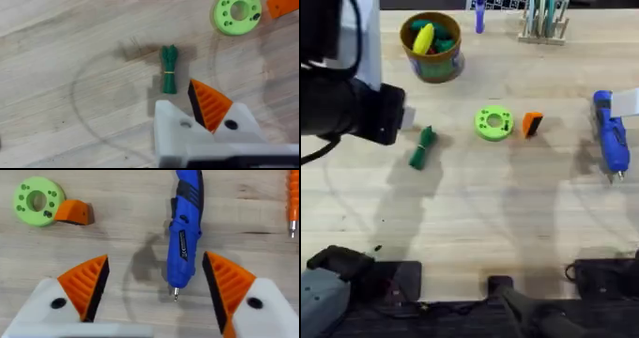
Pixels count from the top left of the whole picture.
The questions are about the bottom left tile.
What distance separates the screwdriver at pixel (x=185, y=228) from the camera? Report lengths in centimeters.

approximately 33.7 cm

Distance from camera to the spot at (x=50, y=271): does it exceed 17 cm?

yes

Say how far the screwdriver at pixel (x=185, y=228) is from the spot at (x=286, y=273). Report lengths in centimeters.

approximately 20.5 cm

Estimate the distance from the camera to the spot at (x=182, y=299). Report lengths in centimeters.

approximately 38.5 cm

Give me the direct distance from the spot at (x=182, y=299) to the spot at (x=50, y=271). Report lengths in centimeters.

approximately 25.3 cm

